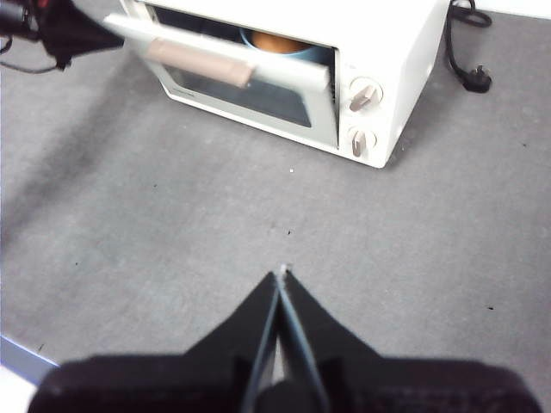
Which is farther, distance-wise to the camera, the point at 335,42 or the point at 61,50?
the point at 61,50

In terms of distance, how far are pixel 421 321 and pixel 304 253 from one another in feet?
0.514

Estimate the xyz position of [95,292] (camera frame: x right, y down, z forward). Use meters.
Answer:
(-0.238, 0.112, 0.495)

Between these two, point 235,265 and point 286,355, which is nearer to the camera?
point 286,355

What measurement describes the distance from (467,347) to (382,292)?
0.102m

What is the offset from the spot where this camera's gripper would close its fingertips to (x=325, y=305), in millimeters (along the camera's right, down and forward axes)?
(52, 94, 326)

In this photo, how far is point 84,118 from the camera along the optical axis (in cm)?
65.8

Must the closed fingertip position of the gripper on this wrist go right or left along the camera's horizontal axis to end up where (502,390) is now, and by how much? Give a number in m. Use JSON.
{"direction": "right", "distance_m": 0.030}

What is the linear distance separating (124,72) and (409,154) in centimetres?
52.0

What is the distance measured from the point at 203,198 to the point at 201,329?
7.20 inches

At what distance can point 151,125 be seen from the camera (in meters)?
0.635

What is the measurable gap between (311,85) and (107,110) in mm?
406

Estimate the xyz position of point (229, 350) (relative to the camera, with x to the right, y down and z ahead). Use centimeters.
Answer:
(-1.1, 3.0, 8.0)

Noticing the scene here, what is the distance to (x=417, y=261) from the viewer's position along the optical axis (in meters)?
0.476

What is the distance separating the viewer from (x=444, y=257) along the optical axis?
0.474m

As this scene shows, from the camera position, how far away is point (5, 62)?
0.752m

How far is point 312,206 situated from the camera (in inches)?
20.86

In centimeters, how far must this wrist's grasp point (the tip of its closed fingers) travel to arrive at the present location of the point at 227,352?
5.6

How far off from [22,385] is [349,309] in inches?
15.44

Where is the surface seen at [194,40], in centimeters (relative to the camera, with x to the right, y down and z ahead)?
(-10.1, -18.9, 44.5)

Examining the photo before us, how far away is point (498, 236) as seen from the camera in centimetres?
48.0

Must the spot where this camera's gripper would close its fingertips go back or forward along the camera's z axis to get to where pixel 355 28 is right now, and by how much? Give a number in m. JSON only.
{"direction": "forward", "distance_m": 0.257}

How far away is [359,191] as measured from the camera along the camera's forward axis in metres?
0.534

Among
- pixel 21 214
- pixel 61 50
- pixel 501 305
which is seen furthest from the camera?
pixel 21 214

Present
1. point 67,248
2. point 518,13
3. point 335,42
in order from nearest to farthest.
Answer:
1. point 335,42
2. point 67,248
3. point 518,13

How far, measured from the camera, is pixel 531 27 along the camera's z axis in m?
0.661

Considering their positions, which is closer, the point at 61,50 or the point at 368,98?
the point at 368,98
